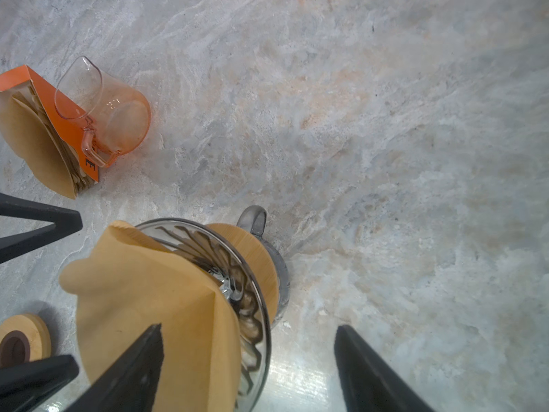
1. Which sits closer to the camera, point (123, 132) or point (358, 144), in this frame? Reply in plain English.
Point (358, 144) is closest.
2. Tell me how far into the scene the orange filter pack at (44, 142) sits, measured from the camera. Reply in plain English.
Around 0.278 metres.
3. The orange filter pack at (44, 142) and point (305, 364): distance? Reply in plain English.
It comes to 0.421 metres.
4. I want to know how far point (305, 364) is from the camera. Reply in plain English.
It's about 0.262 metres away.
